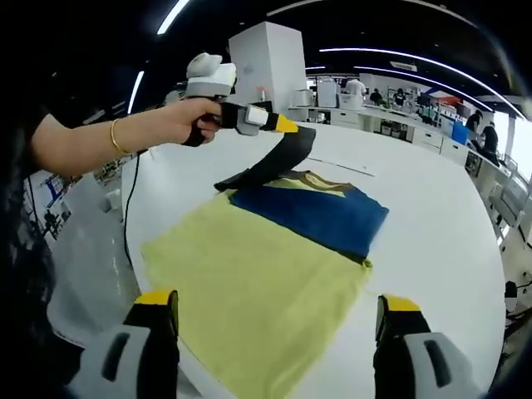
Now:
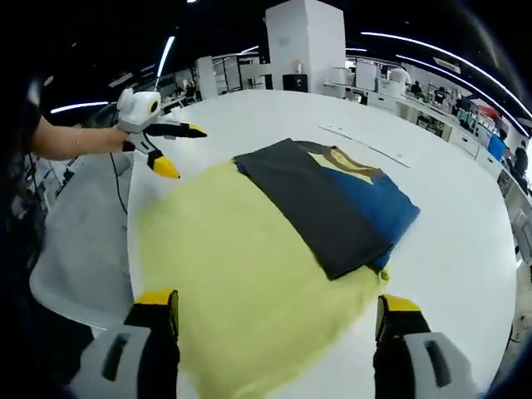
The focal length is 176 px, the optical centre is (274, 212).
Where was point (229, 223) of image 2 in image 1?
[232, 247]
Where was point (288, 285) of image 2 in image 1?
[294, 285]
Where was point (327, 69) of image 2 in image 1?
[289, 92]
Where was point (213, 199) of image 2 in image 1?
[212, 229]
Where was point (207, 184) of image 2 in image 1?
[203, 217]
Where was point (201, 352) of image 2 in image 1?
[234, 356]
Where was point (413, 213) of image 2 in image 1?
[383, 213]
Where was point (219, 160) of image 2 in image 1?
[209, 195]
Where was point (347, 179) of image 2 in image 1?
[324, 197]
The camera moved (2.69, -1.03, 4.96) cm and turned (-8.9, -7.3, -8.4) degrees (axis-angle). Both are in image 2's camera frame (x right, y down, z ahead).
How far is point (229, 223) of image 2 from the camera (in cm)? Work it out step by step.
Match in image 1: (232, 247)
Lens distortion: small
Corrected for the turn = (232, 247) rotated by (8.9, 7.3, 8.4) degrees = (253, 214)
Disparity in x = 253 - 229 = 24 px
Pixels from centre = 253 - 274 = -21 px
Depth = (focal length * move right - pixels from centre * move ahead) / disparity = (176 * 2.69 - (-21) * 4.96) / 24 = (473.44 - (-104.16)) / 24 = 577.6 / 24 = 24.1 cm
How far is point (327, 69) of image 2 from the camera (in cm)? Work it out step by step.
Match in image 1: (289, 92)
Lens distortion: too large to triangulate
Depth by eye: about 201.7 cm
